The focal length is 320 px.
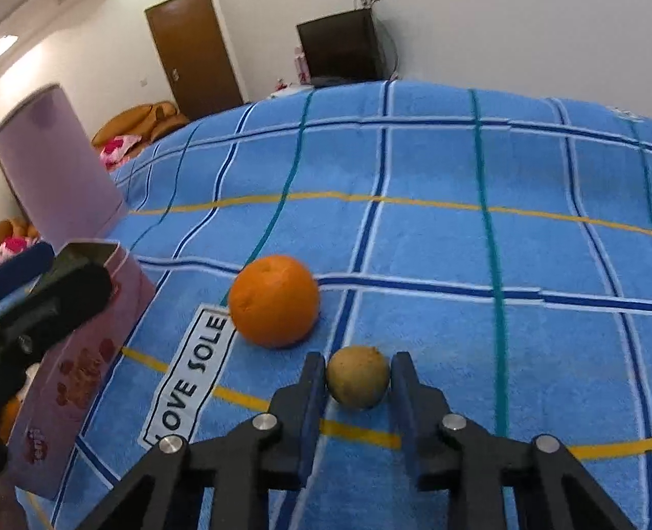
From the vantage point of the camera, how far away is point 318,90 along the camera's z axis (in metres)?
0.28

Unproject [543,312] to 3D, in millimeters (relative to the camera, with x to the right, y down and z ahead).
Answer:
(107, 23, 127)

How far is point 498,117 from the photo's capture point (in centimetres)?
20.4

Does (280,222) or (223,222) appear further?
(223,222)

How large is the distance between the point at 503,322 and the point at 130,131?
4064mm

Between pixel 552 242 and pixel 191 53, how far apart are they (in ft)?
15.03

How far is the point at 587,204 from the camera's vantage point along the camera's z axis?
0.17 metres

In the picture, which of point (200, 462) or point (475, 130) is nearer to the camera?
point (200, 462)

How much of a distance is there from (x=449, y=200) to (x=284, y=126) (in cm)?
17.4

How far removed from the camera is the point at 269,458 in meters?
0.07

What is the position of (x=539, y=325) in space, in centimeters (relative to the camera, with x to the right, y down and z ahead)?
(10.2, 2.8, 12.3)

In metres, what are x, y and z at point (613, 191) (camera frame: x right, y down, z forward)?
(0.220, -0.063, 0.162)

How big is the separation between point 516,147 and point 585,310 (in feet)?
0.46

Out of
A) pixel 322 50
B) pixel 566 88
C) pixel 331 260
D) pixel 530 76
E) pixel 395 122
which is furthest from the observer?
pixel 322 50

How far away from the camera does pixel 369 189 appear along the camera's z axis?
9.23 inches

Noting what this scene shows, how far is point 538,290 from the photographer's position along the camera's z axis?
137 mm

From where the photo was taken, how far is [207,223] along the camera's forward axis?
266 millimetres

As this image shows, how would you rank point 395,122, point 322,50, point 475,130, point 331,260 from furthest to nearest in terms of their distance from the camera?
point 322,50, point 395,122, point 475,130, point 331,260

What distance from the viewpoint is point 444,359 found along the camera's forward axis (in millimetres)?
128

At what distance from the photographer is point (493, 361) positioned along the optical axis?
119mm

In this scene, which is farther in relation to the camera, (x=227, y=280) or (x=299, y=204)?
(x=299, y=204)

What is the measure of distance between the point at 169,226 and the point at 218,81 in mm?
4386

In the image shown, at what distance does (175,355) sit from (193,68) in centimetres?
450.2
